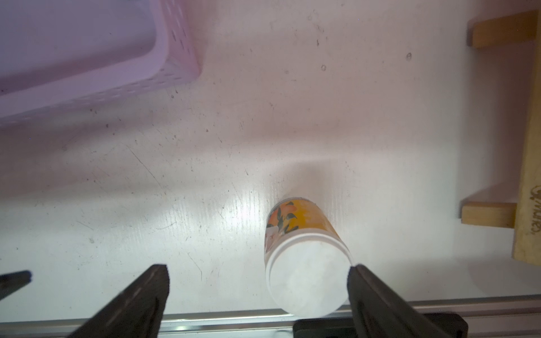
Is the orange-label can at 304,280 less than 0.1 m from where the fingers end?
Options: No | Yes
Yes
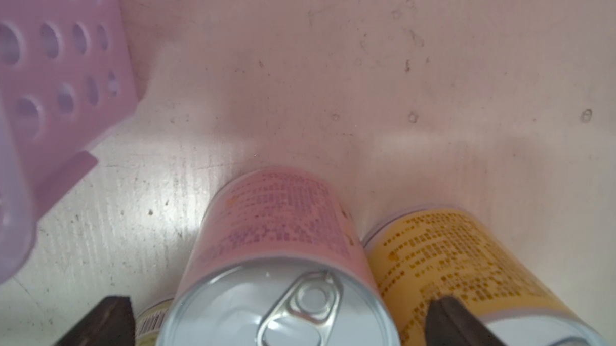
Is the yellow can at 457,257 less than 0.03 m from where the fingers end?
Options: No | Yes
No
